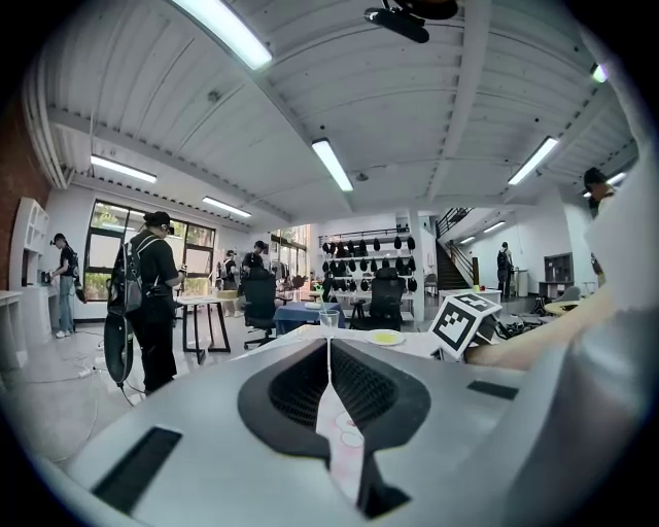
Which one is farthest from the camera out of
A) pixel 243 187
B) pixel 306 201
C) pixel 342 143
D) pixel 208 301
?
pixel 306 201

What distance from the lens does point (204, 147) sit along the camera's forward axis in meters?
1.659

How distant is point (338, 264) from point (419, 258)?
1.864m

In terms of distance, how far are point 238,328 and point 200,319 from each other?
4.112 feet

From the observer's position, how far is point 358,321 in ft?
6.499

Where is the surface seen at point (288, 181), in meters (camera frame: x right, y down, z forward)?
(-0.812, -1.681, 2.922)

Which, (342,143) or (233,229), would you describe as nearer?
(342,143)

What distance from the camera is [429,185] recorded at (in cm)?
288.1

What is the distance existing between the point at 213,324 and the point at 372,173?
4447 millimetres

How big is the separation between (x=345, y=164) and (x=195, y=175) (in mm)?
2689

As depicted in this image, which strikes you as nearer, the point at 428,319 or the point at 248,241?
the point at 428,319

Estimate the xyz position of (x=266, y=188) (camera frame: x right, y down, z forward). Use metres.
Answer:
(-1.384, -1.665, 3.133)

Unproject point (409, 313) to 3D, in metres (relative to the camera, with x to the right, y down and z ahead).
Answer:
(1.879, 1.162, 3.311)

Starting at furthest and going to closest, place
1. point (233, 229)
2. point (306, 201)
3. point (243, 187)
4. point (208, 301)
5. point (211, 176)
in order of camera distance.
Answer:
point (233, 229) → point (306, 201) → point (243, 187) → point (211, 176) → point (208, 301)

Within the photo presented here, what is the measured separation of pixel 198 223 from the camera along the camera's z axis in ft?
12.529

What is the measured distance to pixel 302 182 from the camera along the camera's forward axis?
118.27 inches

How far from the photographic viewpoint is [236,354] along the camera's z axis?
174.4cm

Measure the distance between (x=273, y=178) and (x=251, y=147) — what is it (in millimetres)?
877

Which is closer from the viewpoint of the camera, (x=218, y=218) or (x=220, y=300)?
(x=220, y=300)

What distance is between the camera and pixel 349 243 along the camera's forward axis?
11.484ft

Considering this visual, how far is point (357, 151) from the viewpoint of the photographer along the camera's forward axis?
6.930 ft

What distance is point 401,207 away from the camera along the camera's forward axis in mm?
3608

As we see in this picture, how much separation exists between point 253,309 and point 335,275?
2.025 meters
